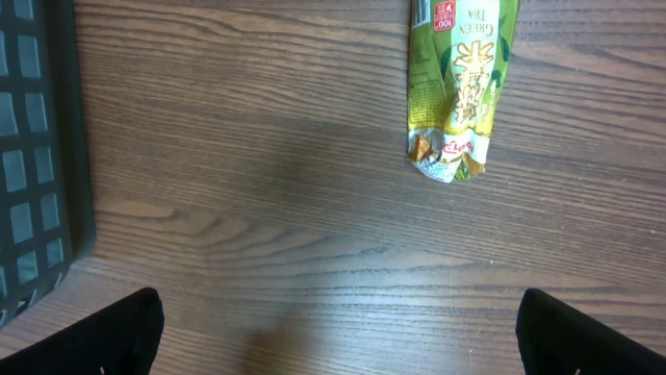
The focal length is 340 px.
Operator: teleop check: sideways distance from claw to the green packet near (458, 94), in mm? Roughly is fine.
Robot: right by 73
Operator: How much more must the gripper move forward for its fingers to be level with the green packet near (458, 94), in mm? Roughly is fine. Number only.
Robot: 131
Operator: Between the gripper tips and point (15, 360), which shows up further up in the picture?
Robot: the gripper tips
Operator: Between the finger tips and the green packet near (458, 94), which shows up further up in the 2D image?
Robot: the green packet near (458, 94)
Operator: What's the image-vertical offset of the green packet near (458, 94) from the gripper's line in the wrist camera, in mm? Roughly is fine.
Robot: up by 35
